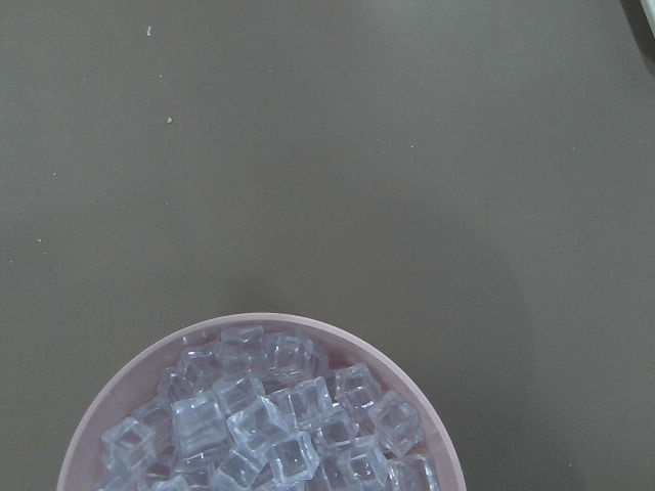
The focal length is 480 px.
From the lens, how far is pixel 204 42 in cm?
35.2

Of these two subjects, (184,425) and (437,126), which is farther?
(437,126)

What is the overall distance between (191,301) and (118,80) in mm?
173

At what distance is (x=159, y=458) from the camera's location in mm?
260

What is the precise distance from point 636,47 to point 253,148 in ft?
0.94

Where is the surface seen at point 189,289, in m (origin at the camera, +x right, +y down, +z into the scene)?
(-0.097, 0.029, 0.334)

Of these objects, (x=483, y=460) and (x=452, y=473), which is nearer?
(x=452, y=473)

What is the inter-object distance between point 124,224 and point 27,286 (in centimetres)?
8.2

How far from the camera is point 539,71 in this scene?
343 mm

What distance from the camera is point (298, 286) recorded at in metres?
0.33

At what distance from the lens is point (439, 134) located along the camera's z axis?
340mm

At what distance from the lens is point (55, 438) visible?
1.070 feet

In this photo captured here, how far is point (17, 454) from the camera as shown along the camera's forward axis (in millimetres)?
326

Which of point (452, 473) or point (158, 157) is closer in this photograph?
point (452, 473)

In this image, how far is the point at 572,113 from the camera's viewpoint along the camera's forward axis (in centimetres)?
33.9

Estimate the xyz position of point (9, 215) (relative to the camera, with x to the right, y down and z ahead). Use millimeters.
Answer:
(-230, -24, 343)

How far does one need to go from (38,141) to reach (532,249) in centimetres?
36.3

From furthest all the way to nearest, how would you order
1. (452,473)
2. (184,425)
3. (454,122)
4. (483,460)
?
(454,122), (483,460), (184,425), (452,473)

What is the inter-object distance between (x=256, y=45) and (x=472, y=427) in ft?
1.02

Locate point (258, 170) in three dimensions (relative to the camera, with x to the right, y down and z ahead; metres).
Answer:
(-0.050, -0.056, 0.341)

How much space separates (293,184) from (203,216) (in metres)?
0.07

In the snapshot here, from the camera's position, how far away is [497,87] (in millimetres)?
343

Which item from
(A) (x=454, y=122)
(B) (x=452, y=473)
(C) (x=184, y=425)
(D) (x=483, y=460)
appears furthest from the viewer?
(A) (x=454, y=122)
